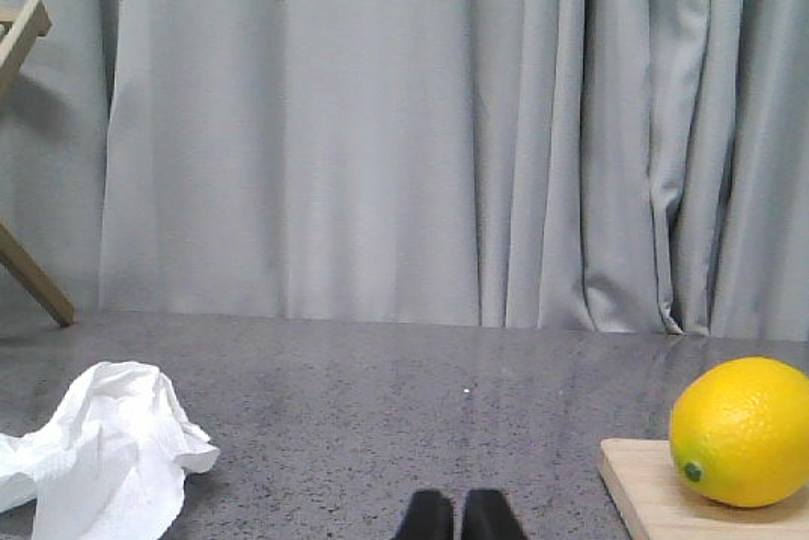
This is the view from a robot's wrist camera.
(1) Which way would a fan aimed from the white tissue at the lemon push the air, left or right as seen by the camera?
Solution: right
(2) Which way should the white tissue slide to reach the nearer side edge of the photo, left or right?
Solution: left
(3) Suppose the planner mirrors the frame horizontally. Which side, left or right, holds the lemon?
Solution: left
